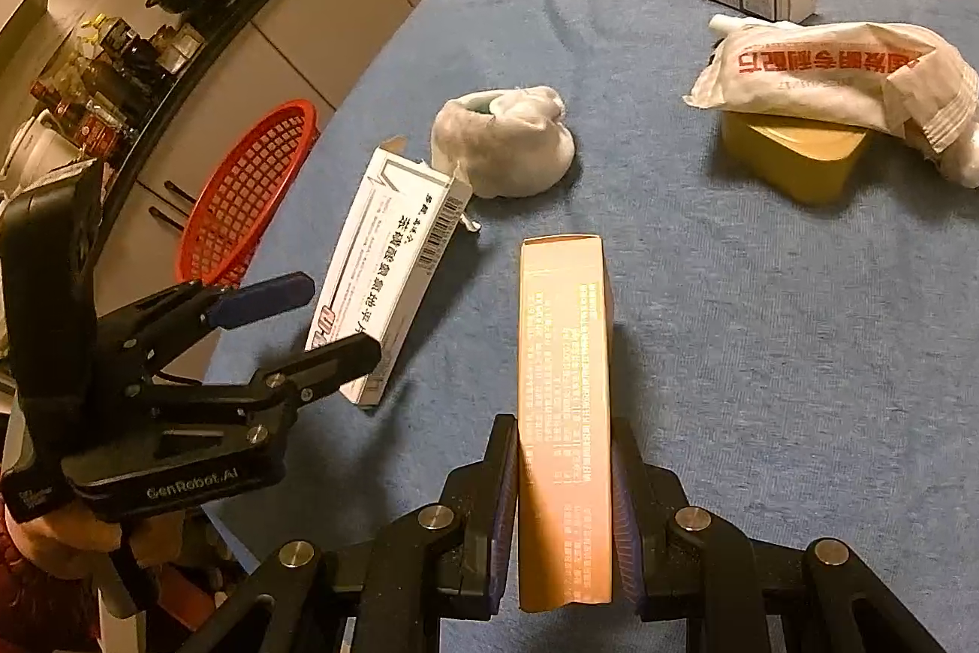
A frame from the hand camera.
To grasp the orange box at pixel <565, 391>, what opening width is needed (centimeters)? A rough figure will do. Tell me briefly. The width across the orange box at pixel <565, 391> works out to 2cm.
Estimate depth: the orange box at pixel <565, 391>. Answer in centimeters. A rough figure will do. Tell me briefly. Measured from the camera, the orange box at pixel <565, 391> is 11cm away.
